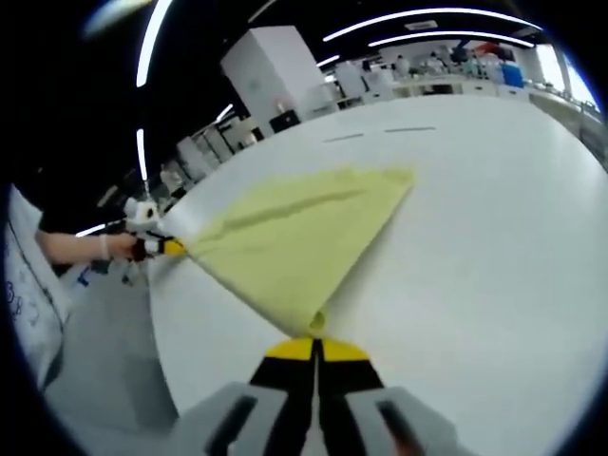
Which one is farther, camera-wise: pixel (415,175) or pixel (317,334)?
pixel (415,175)
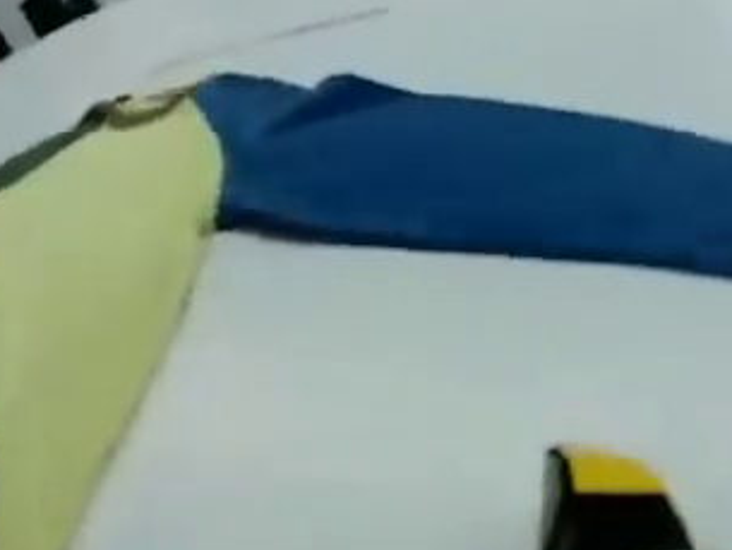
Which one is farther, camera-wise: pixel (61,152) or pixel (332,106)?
pixel (61,152)
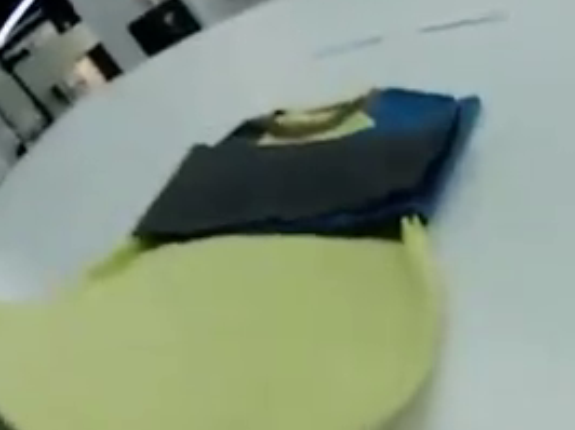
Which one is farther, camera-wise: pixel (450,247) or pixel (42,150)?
pixel (42,150)
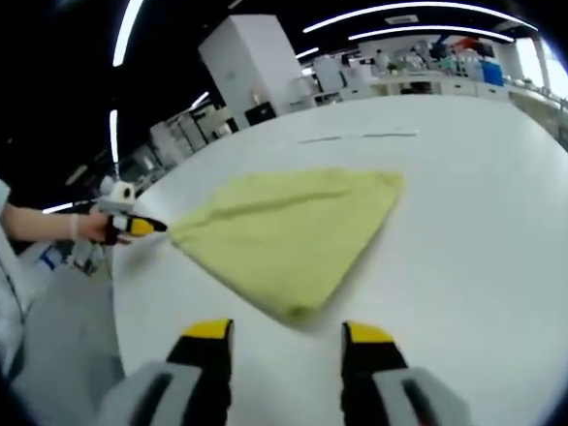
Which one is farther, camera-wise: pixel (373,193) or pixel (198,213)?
pixel (198,213)
